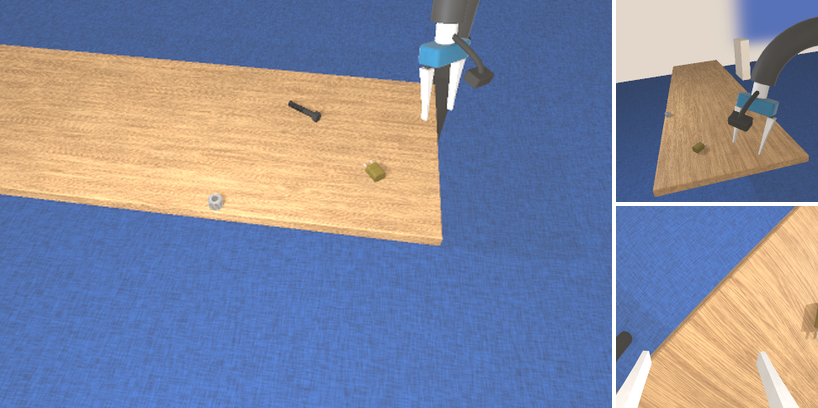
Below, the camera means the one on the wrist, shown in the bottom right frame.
Estimate the distance from the camera to the point at [733, 250]. Reply in plain English.
I'd say 0.997 m.
What's the z-distance of the point at [728, 343] from the camera? Reply in plain English.
Depth: 0.211 m.
how far is the point at [728, 343] from the point at [758, 393] in real life
Reply in plain English.
Somewhere around 0.102 m.
Range to the point at [621, 375]? Reply in plain English.
The depth is 0.928 m.
hey which is further back, the point at [718, 354] or the point at [651, 269]
Reply in plain English.
The point at [651, 269] is more distant.
What's the camera depth reading for the point at [749, 296]? Reply in plain English.
That's 0.210 m.
Estimate how far the point at [651, 269] lies from the point at [733, 250] in the physical scene. Reply in plain English.
Around 0.501 m.
